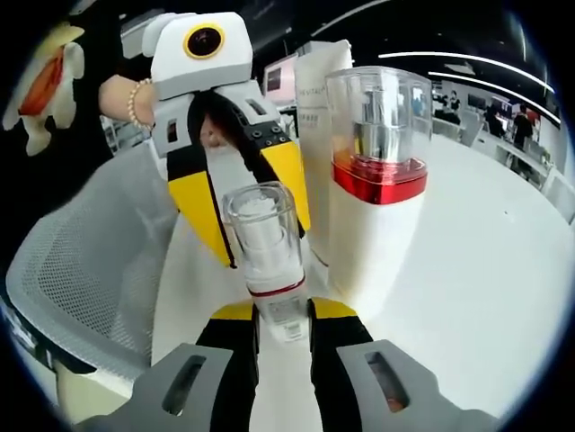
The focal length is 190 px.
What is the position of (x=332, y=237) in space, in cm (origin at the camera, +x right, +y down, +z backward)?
(2.7, 1.1, -10.3)

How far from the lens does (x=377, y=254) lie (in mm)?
77

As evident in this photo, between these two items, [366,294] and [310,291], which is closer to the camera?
[366,294]

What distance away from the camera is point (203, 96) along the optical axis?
0.120 m

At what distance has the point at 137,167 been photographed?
31.6 centimetres

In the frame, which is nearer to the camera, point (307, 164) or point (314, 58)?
point (314, 58)

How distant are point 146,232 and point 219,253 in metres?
0.326

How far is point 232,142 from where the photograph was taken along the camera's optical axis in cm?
13.1

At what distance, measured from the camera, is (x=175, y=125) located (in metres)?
0.103

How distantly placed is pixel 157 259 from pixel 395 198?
12.93 inches

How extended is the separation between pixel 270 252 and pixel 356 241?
3.7cm

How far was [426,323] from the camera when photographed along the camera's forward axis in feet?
0.368

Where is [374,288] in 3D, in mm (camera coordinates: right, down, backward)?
(51, 40, -94)

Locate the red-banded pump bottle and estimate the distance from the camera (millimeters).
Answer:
(375, 180), 62 millimeters

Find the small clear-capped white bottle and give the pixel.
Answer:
(267, 252)

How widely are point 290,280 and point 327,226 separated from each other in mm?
57

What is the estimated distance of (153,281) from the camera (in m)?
0.222

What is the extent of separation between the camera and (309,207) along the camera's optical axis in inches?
5.67

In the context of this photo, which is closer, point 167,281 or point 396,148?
point 396,148

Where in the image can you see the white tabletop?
(503,270)
